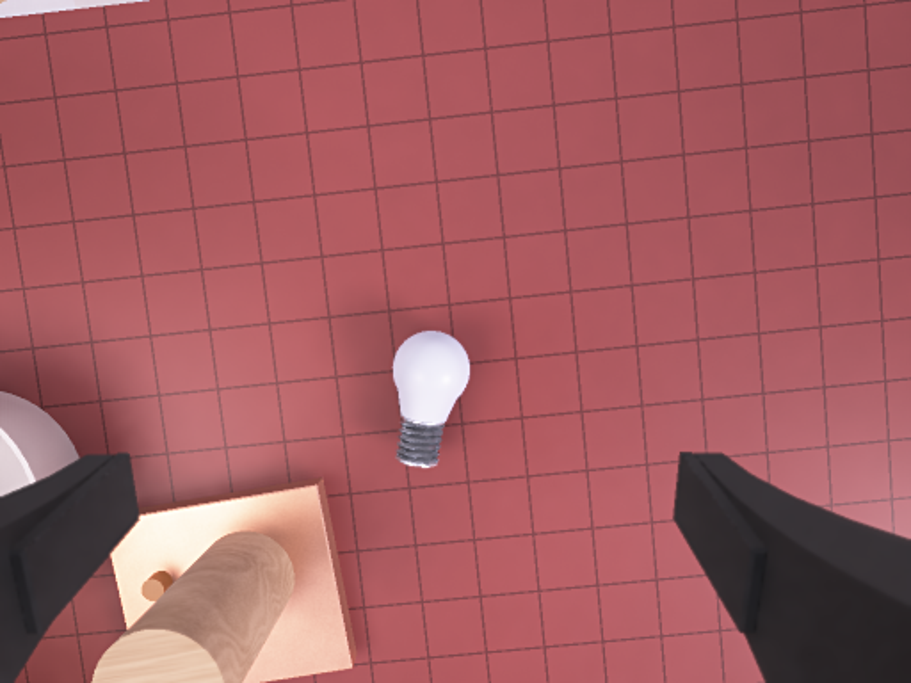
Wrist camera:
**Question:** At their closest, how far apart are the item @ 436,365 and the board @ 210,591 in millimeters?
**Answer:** 28 mm

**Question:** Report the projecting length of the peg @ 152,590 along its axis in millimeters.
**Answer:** 6 mm

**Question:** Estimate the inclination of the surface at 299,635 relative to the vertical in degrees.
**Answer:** 90 degrees

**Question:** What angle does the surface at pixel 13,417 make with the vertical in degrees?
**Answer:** 10 degrees

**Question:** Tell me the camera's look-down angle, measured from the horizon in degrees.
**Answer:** 85 degrees

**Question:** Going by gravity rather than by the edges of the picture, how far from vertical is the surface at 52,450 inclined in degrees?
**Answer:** 12 degrees

